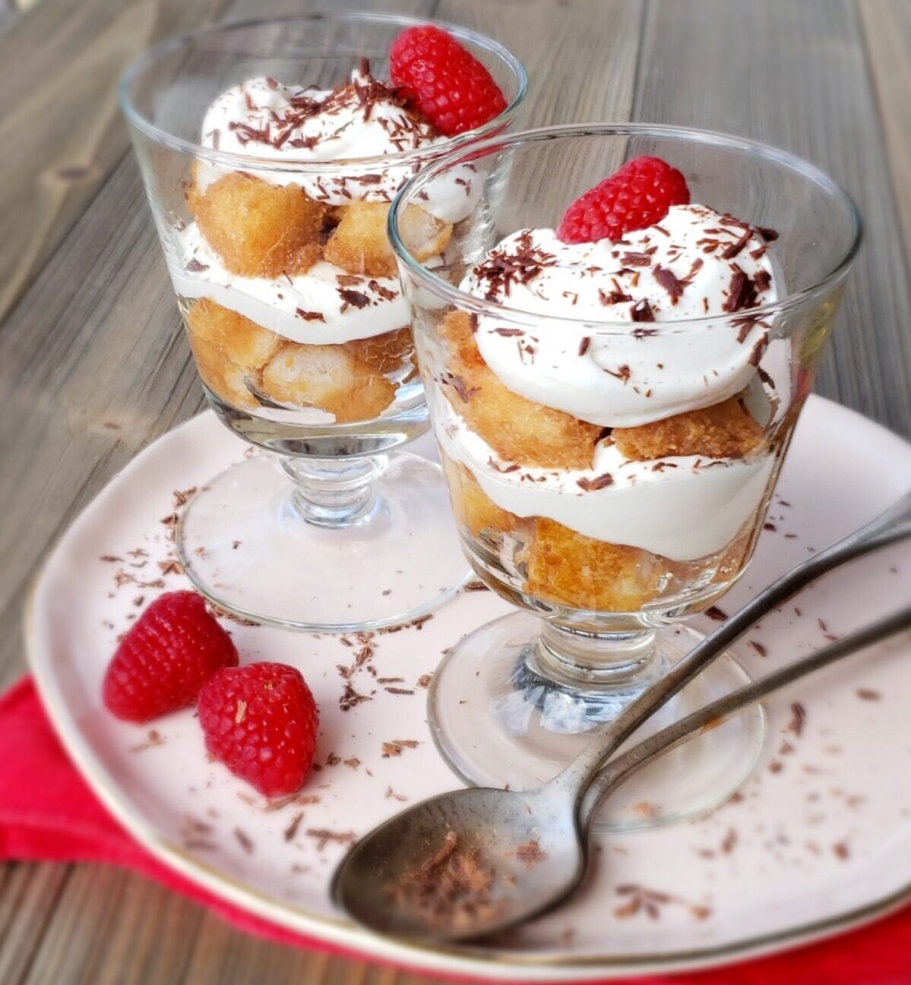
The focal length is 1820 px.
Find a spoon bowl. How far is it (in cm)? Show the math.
Location: (463, 864)
Edges: (334, 895), (580, 835)
Size in pixels = sqrt((580 - 334)^2 + (895 - 835)^2) = 253 px
True size: about 4.3 cm
Depth = focal length * true size / size in pixels = 1820 * 4.3 / 253 = 30.9 cm
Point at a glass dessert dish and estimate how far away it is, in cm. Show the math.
Location: (616, 430)
Edges: (602, 823), (656, 129)
Size in pixels = sqrt((656 - 602)^2 + (823 - 129)^2) = 696 px
True size: about 12.2 cm
Depth = focal length * true size / size in pixels = 1820 * 12.2 / 696 = 31.9 cm
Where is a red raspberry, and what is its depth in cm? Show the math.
Location: (261, 725)
Edges: (229, 667), (295, 790)
Size in pixels = sqrt((295 - 229)^2 + (790 - 667)^2) = 140 px
True size: about 2.5 cm
Depth = focal length * true size / size in pixels = 1820 * 2.5 / 140 = 32.5 cm
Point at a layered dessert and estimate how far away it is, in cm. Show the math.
Location: (616, 398)
Edges: (577, 607), (656, 162)
Size in pixels = sqrt((656 - 577)^2 + (607 - 162)^2) = 452 px
True size: about 7.7 cm
Depth = focal length * true size / size in pixels = 1820 * 7.7 / 452 = 31.0 cm
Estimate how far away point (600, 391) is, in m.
0.297
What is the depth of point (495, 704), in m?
0.365
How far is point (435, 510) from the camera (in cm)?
43.3
